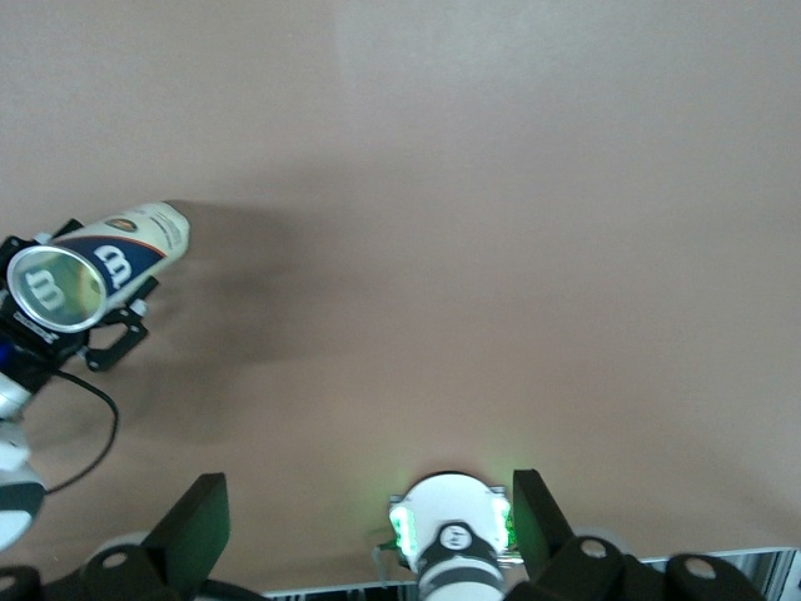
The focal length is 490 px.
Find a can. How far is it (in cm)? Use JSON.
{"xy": [68, 281], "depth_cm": 43.7}
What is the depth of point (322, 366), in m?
0.67
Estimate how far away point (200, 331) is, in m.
0.64
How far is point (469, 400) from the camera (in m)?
0.69
